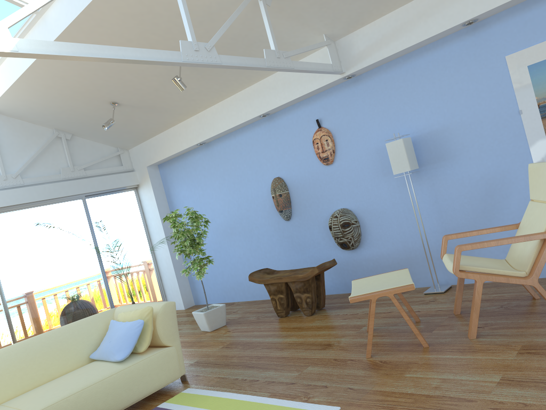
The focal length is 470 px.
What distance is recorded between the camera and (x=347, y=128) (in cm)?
492

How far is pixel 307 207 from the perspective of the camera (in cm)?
545

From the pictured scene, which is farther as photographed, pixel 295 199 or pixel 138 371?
pixel 295 199

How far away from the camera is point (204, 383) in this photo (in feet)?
11.8

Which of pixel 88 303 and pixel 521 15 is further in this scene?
pixel 88 303

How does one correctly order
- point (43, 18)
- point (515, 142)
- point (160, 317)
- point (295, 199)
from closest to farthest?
point (160, 317)
point (515, 142)
point (43, 18)
point (295, 199)

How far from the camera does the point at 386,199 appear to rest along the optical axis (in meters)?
4.77

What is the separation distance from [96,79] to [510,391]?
489cm

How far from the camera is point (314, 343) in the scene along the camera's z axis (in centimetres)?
383

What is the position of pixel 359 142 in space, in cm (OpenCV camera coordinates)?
(89, -64, 486)

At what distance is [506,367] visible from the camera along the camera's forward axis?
2561 mm

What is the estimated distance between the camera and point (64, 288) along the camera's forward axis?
621 cm

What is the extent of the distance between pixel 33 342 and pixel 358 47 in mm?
3763

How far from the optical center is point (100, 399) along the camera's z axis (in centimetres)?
315

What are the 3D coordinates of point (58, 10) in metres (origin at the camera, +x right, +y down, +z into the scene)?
(-2.01, -1.81, 4.42)

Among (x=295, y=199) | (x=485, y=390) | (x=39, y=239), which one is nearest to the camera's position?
(x=485, y=390)

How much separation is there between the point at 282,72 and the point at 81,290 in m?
3.93

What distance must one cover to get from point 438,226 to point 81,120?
183 inches

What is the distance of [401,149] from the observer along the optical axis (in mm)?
4303

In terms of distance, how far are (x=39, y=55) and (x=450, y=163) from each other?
339 centimetres

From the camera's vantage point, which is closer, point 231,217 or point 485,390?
point 485,390

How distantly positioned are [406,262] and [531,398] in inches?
102

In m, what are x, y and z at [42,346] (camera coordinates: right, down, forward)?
(-1.77, 1.09, 3.63)
